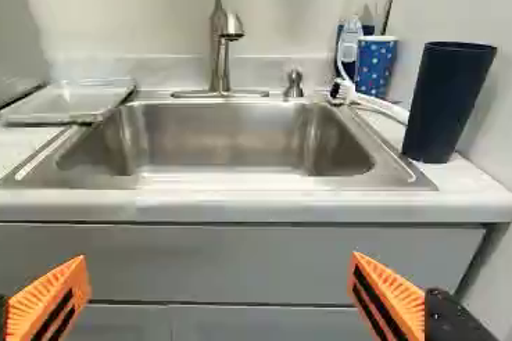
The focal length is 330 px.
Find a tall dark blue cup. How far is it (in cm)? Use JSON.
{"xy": [450, 101], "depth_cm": 47.2}
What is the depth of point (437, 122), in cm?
49.1
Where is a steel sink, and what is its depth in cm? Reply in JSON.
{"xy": [224, 140], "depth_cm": 87.8}
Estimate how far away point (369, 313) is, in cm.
15.7
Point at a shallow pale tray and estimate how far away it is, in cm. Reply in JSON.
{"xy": [67, 101], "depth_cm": 79.2}
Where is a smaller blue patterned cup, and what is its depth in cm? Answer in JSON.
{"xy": [376, 64], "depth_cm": 75.9}
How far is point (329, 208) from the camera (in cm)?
44.3
